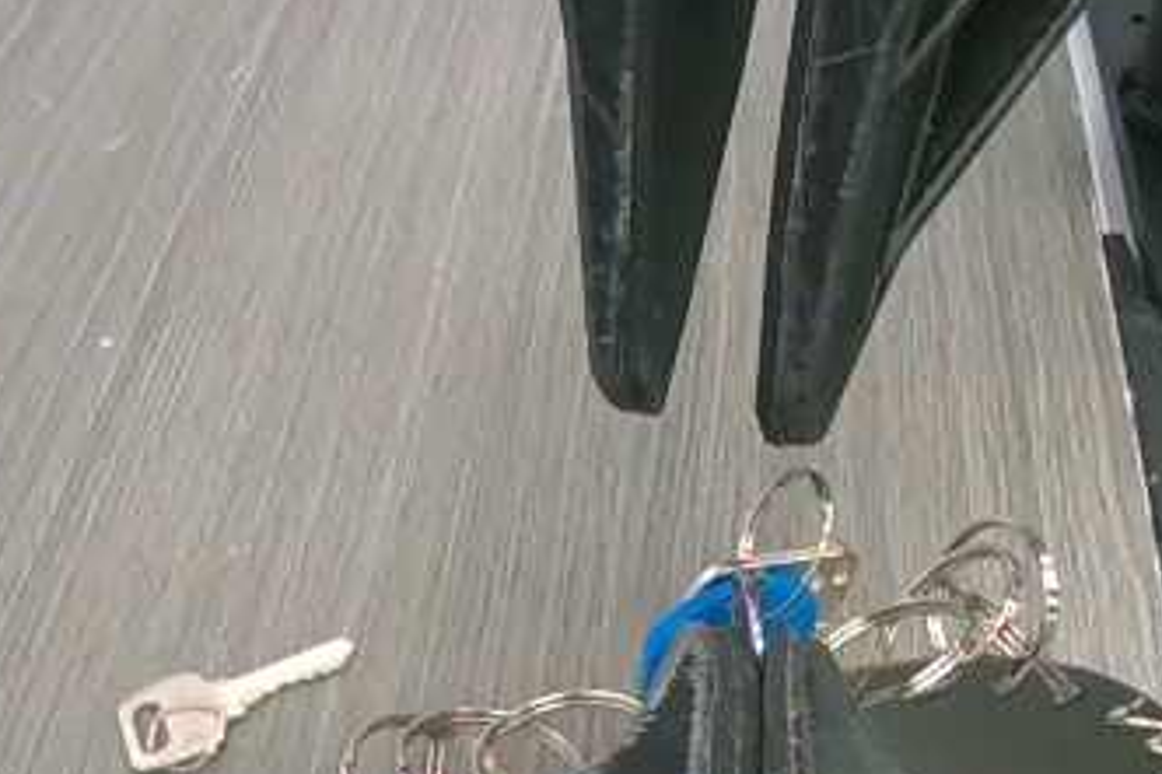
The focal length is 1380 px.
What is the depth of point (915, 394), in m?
0.379
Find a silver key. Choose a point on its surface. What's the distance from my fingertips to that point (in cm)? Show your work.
Where the fingertips would meet: at (759, 663), depth ≈ 14.9 cm
Silver key: at (176, 716), depth ≈ 30.9 cm
Forward = object depth − fingertip depth = 30.9 − 14.9 = 16.0 cm
Right of the fingertips ≈ -13.5 cm
Down from the fingertips ≈ 3.2 cm
Distance = √(forward² + right² + down²) = √(16.0² + (-13.5)² + 3.2²) = 21.2 cm
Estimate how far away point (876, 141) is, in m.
0.140
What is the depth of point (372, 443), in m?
0.363
